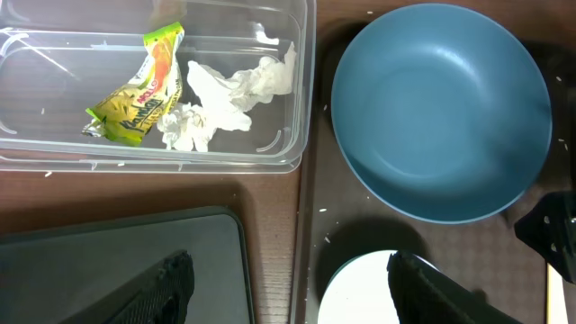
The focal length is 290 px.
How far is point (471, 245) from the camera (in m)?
0.292
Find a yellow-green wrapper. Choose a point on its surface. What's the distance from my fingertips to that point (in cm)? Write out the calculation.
Where the fingertips would meet: pixel (287, 265), depth ≈ 9.5 cm
Yellow-green wrapper: pixel (139, 94), depth ≈ 25.9 cm
Forward = object depth − fingertip depth = 25.9 − 9.5 = 16.4 cm
Right of the fingertips ≈ -13.3 cm
Down from the fingertips ≈ -9.5 cm
Total distance = √(forward² + right² + down²) = √(16.4² + (-13.3)² + (-9.5)²) = 23.2 cm
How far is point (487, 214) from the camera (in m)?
0.243
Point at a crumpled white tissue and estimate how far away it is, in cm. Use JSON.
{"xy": [226, 100], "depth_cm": 25.7}
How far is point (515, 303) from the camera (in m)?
0.287
